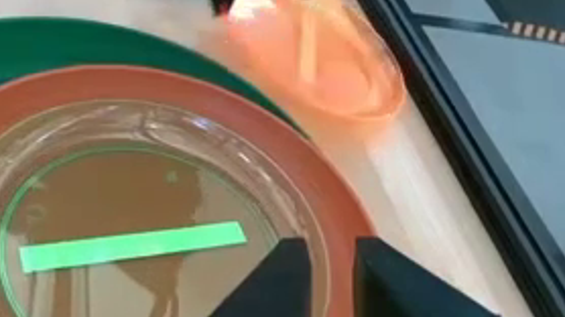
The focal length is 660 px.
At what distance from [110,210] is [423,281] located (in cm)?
22.4

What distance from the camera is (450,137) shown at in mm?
465

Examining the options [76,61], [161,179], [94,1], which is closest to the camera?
[161,179]

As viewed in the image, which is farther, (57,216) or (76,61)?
(76,61)

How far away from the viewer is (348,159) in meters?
0.429

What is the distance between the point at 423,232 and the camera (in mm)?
410

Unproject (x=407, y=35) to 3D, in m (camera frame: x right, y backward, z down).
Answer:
(0.098, -0.523, -0.097)

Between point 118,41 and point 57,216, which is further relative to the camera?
point 118,41

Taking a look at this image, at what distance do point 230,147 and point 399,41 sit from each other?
0.773ft

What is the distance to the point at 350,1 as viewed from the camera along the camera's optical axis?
22.00 inches

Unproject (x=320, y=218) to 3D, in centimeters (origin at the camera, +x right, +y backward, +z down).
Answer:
(1.7, -31.3, 2.8)

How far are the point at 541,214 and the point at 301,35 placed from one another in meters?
1.532

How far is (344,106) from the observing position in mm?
463

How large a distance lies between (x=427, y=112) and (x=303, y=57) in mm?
99

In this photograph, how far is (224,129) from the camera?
1.104ft

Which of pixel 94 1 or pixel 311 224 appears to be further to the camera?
pixel 94 1

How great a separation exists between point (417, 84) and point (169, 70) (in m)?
0.209

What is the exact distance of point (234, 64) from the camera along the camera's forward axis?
1.474 ft

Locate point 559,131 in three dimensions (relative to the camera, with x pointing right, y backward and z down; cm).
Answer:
(89.5, -215.3, -9.0)

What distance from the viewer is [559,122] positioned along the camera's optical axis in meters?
2.190

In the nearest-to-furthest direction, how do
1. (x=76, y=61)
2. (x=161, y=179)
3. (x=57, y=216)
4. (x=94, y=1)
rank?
(x=57, y=216) → (x=161, y=179) → (x=76, y=61) → (x=94, y=1)

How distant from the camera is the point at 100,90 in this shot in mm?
311

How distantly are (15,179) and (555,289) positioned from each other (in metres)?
0.306
